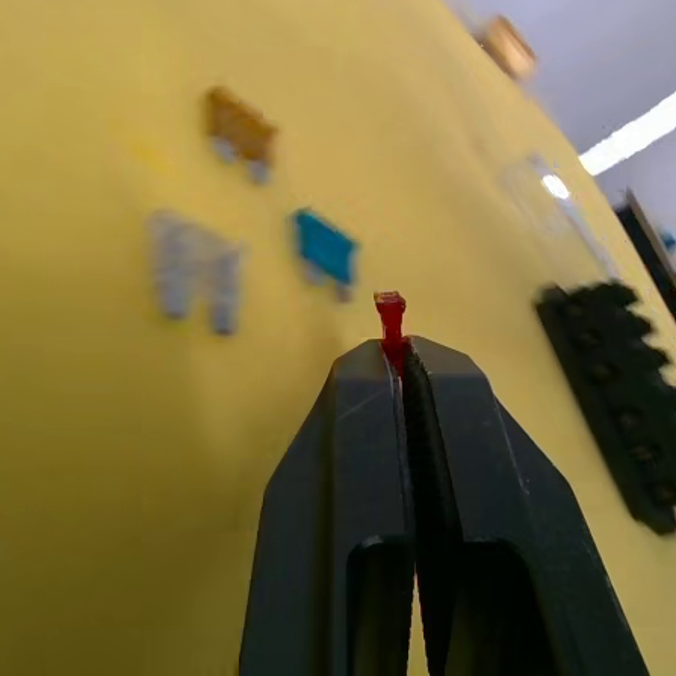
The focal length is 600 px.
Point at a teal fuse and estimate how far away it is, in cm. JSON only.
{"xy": [324, 250], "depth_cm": 15.9}
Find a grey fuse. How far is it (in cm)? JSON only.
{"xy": [195, 266], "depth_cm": 11.9}
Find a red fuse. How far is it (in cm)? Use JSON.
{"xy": [389, 315], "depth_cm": 10.4}
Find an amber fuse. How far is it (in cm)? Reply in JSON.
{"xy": [241, 127], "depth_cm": 15.8}
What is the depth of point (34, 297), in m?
0.093
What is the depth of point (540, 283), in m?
0.325
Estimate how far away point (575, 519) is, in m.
0.063
